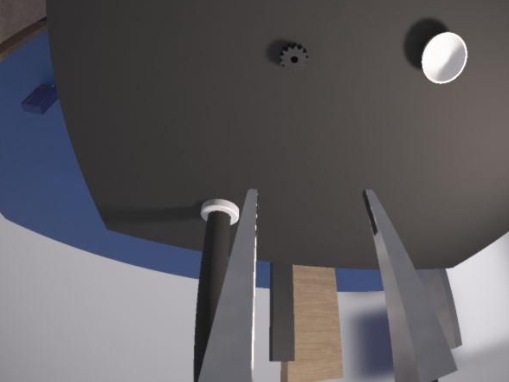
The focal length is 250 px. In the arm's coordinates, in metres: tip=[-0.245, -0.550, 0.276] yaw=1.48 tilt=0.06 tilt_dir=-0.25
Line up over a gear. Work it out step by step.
Gear: at (294, 61)
Going straight down, the gripper lands at: (290, 52)
Gap right in the image ~ 0.005 m
Gap up in the image ~ -0.009 m
Image right, in the arm's axes = (cos(yaw), sin(yaw)) = (cos(1.48), sin(1.48)) = (0.091, 0.996)
Image up, in the arm's axes = (-sin(yaw), cos(yaw)) = (-0.996, 0.091)
Move = gap right * image right + gap up * image up = 0.005 * (0.091, 0.996) + (-0.009) * (-0.996, 0.091) = (0.009, 0.004) m
Target = tip + move = (-0.245, -0.550) + (0.009, 0.004) = (-0.236, -0.546) m
Length of the move = sqrt(0.009**2 + 0.004**2) = 0.010 m
Lined up already (within 0.02 m)? 0.010 < 0.02, so yes
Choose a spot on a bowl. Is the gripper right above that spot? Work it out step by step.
Bowl: at (444, 57)
Going straight down, the gripper lands at: (290, 52)
Gap right in the image ~ 0.232 m
Gap up in the image ~ 0.032 m (as if seen from straight overhead; perspective puts the point's pixel below the landing spot)
Image right, in the arm's axes = (cos(yaw), sin(yaw)) = (cos(1.48), sin(1.48)) = (0.091, 0.996)
Image up, in the arm's axes = (-sin(yaw), cos(yaw)) = (-0.996, 0.091)
Move = gap right * image right + gap up * image up = 0.232 * (0.091, 0.996) + 0.032 * (-0.996, 0.091) = (-0.011, 0.234) m
Target = tip + move = (-0.245, -0.550) + (-0.011, 0.234) = (-0.256, -0.316) m
Length of the move = sqrt((-0.011)**2 + 0.234**2) = 0.234 m
Lined up (within 0.02 m)? 0.234 >= 0.02, so no
